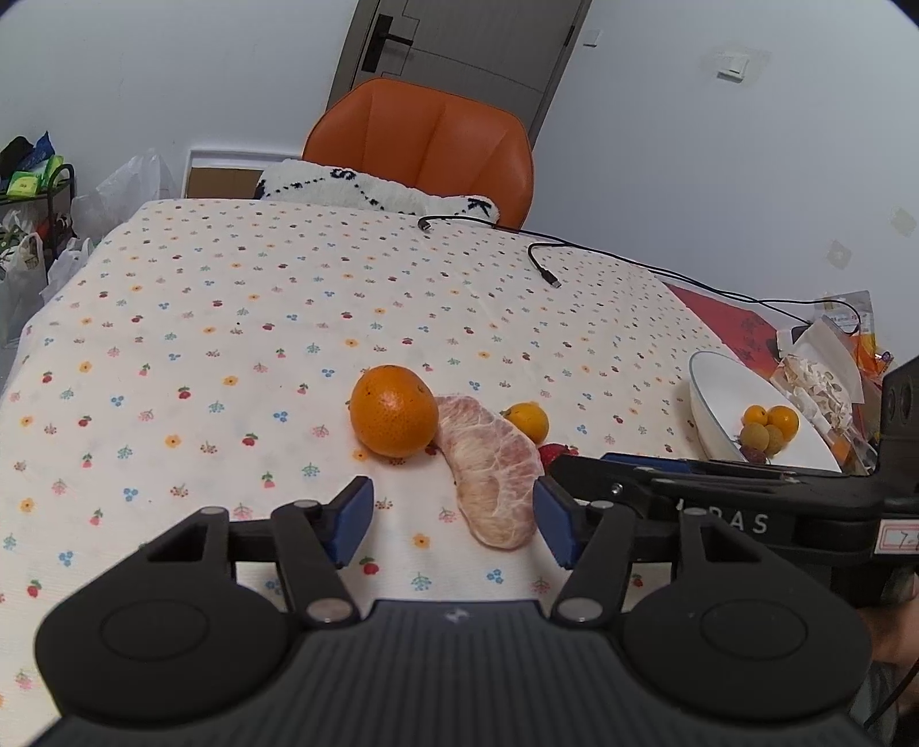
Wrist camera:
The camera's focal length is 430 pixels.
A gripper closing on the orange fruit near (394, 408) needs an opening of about 4 centimeters.
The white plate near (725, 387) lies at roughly 35 centimeters from the camera.
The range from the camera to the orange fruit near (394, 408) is 18 centimeters.
